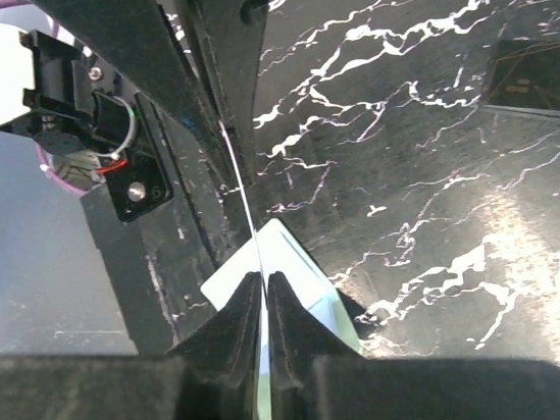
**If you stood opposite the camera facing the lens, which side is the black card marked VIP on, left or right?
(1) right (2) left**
2

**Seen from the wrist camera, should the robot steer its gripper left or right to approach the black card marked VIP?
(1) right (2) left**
1

